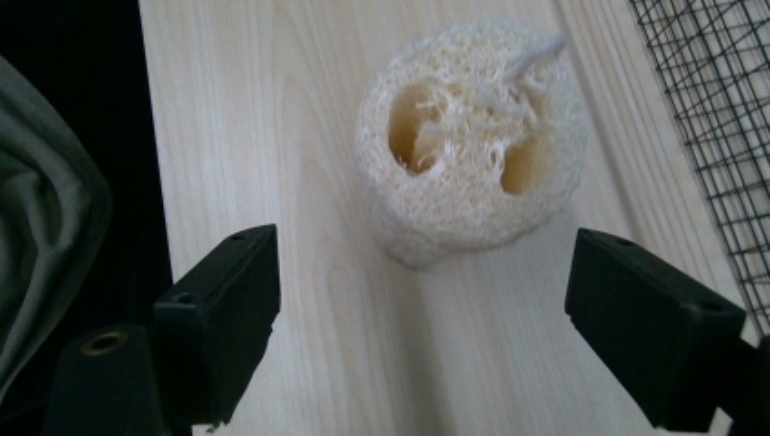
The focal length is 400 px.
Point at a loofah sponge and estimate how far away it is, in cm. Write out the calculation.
Position in the image: (471, 131)
Endpoints: (360, 171), (582, 104)
Span in pixels = sqrt((582 - 360)**2 + (171 - 104)**2) = 232 px
Actual span ~ 5.8 cm
Depth = focal length * actual span / span in pixels = 400 * 5.8 / 232 = 10.0 cm
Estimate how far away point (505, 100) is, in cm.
9.9
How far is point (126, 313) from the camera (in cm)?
27.0
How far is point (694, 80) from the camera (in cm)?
19.2
